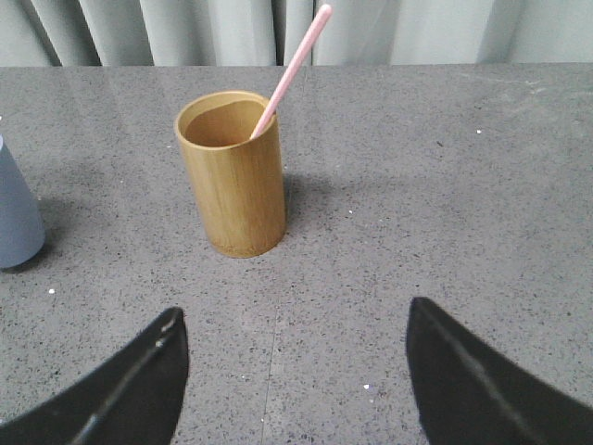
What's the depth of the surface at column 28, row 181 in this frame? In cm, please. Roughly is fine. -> 52
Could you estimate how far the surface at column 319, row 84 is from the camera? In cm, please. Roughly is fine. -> 64
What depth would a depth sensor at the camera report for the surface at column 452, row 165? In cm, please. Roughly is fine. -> 51
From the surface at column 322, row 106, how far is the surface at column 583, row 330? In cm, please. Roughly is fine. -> 39
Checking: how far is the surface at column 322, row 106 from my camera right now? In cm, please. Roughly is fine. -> 60
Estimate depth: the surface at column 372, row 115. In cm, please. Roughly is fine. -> 58
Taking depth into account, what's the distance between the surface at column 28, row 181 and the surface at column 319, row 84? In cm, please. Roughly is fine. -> 38
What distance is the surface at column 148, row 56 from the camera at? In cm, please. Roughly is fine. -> 72
